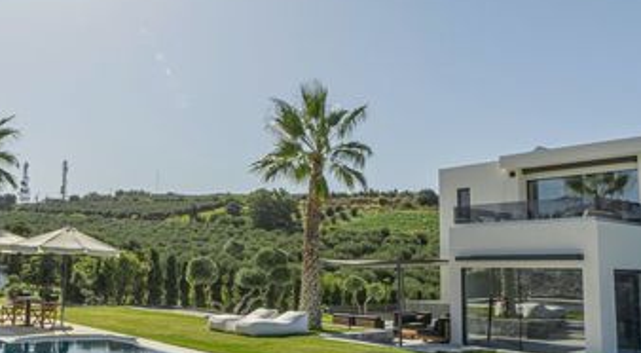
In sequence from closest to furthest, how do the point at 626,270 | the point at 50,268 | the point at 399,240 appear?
the point at 626,270 < the point at 50,268 < the point at 399,240

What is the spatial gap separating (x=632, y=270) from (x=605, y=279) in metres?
1.37

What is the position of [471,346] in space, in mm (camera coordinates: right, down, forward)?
(3933, 4614, 17913)

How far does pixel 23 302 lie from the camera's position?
1820 centimetres

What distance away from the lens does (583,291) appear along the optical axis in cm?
1655

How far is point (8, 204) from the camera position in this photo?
59.4 m

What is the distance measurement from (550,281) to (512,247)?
1239mm

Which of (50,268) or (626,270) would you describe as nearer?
(626,270)

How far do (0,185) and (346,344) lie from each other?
43.4 feet

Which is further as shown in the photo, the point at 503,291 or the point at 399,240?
the point at 399,240

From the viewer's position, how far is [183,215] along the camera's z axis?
175ft

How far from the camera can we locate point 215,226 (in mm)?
47096

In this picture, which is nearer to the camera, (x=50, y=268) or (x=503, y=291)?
(x=503, y=291)

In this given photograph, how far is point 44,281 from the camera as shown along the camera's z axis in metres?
27.7

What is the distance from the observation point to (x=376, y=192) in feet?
174

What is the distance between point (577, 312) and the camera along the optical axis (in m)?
16.7

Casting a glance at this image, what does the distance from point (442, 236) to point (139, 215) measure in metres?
39.8

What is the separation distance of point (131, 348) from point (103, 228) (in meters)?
33.0

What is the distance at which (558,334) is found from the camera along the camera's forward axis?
17.2 meters

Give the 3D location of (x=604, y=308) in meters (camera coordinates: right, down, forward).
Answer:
(6.58, 3.17, 16.19)

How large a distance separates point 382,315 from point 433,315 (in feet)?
5.39

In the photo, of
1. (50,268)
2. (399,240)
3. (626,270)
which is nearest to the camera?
(626,270)

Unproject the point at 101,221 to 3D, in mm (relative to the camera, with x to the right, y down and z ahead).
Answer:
(-17716, 3668, 50094)
